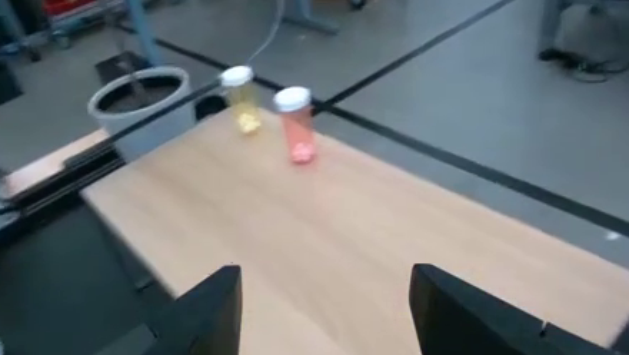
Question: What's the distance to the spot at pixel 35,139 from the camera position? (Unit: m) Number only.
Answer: 2.71

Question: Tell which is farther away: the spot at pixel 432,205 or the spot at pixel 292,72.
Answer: spot at pixel 292,72

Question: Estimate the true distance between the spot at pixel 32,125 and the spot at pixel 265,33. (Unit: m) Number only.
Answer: 1.75

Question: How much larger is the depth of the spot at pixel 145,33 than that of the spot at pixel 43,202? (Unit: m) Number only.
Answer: 2.14

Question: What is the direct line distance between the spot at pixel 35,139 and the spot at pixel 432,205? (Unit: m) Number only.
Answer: 2.98

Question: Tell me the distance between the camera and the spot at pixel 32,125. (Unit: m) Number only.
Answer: 2.88

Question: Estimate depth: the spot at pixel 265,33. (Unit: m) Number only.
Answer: 3.51

